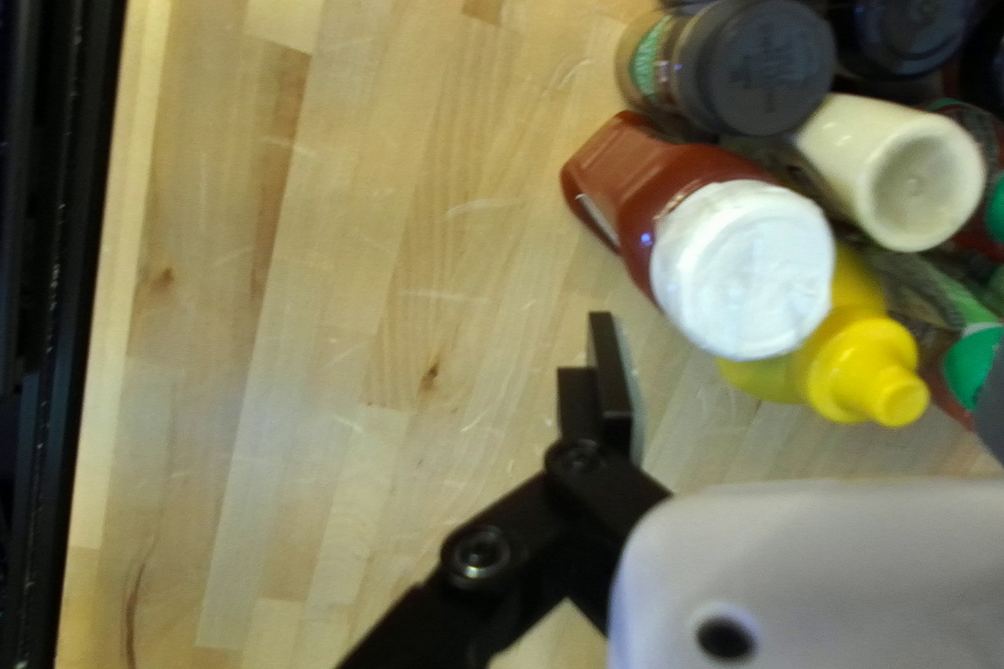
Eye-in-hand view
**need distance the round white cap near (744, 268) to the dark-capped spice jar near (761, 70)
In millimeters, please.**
roughly 65 millimeters

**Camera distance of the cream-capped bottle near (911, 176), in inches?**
8 inches from the camera.

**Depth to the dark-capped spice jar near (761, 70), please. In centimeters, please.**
That's 20 centimeters.

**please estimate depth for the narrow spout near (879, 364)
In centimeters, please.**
Somewhere near 21 centimeters.

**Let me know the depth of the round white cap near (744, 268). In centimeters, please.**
Around 19 centimeters.

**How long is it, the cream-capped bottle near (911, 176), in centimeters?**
Approximately 6 centimeters.

